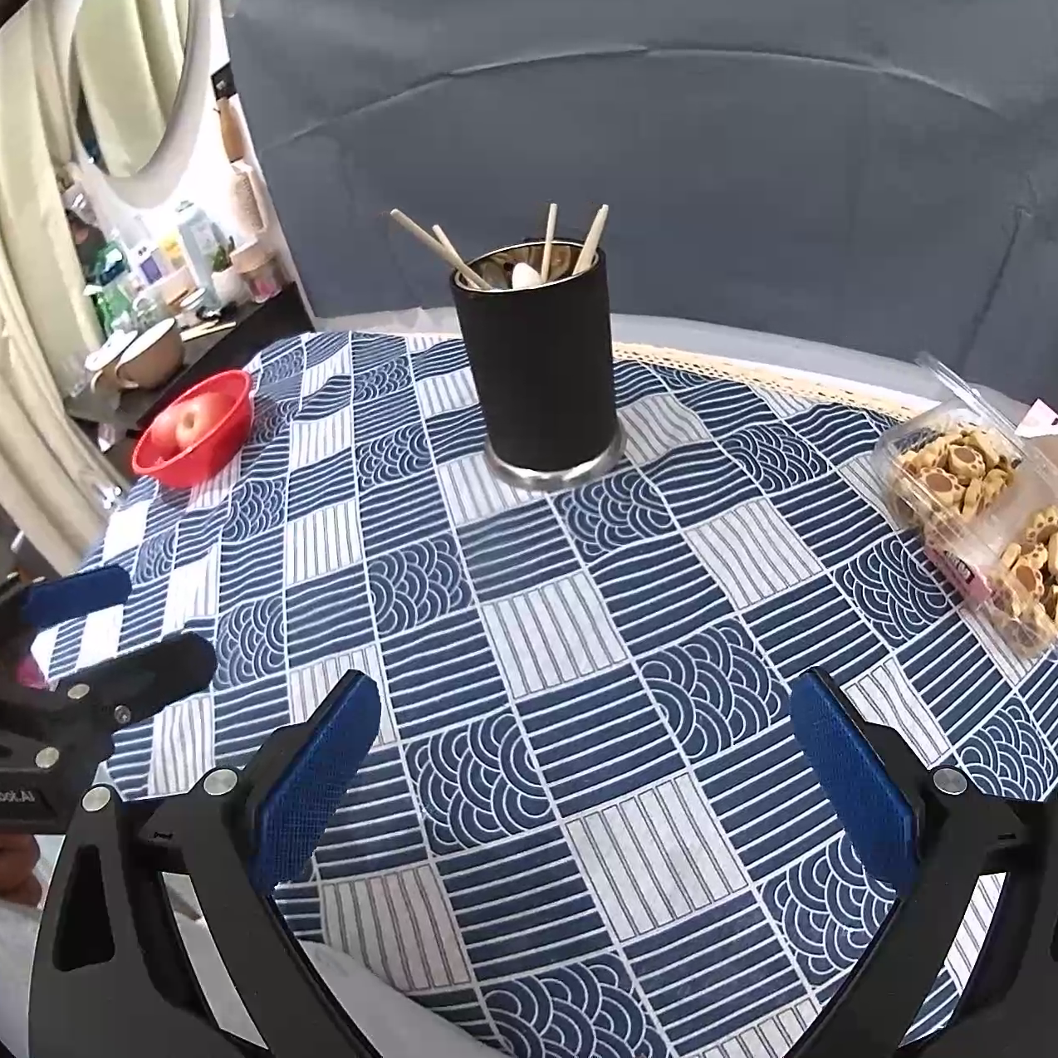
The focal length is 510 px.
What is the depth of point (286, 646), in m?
0.319
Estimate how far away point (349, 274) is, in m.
0.628
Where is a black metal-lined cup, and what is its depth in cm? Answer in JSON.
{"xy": [540, 347], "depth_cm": 30.8}
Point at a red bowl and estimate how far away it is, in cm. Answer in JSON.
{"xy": [213, 453], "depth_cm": 43.5}
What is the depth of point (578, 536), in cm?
36.0
